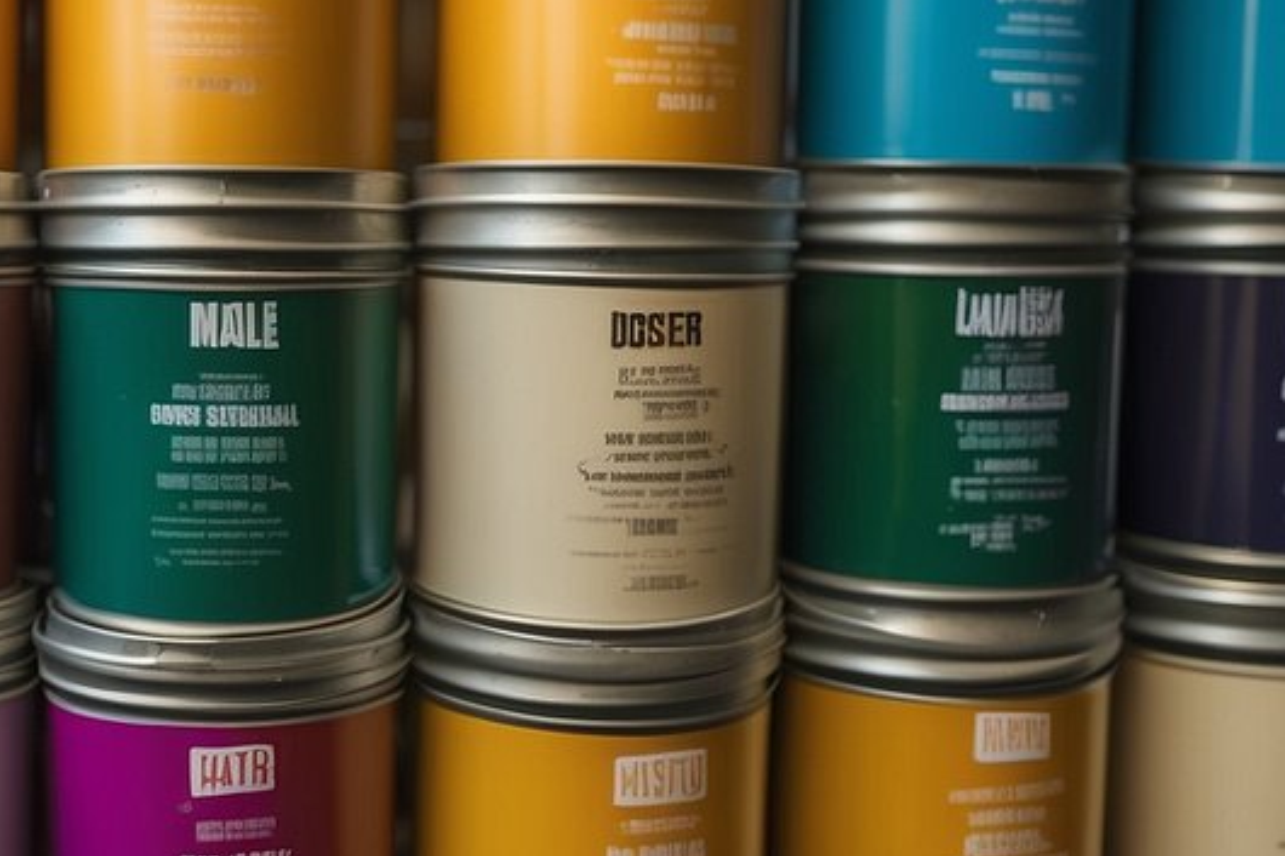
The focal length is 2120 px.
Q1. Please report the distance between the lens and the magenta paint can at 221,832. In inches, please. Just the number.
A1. 23.0

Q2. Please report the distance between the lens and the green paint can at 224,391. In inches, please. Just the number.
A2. 22.6

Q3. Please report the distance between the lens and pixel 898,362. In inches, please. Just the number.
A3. 24.0

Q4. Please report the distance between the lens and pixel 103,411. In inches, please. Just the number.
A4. 23.0

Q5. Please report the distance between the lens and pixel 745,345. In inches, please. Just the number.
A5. 23.4

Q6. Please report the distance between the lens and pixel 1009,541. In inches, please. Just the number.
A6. 24.0

